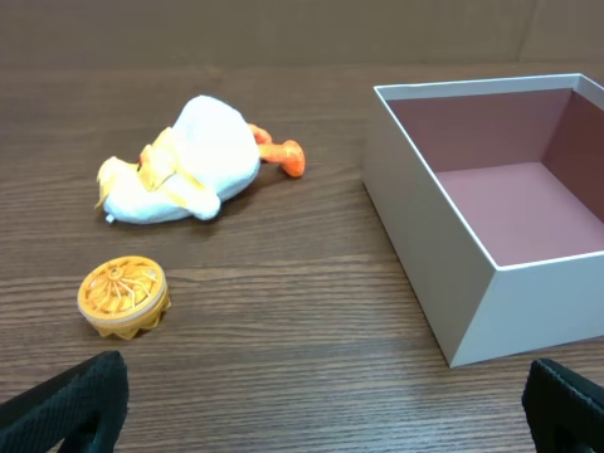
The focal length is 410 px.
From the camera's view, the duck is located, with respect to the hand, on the left.
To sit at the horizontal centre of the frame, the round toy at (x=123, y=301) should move right.
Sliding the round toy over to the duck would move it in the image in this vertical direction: up.
